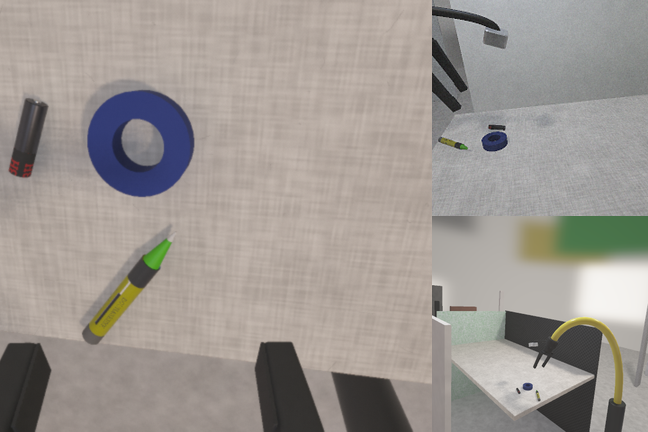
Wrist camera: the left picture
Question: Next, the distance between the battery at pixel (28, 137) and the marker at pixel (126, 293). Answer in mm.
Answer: 122 mm

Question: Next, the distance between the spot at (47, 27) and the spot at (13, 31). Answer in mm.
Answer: 22 mm

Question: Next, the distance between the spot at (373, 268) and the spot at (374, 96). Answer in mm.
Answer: 110 mm

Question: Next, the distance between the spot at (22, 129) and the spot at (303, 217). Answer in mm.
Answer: 188 mm

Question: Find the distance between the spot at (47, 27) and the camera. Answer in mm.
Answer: 237 mm

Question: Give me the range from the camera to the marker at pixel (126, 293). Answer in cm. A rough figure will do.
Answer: 28 cm

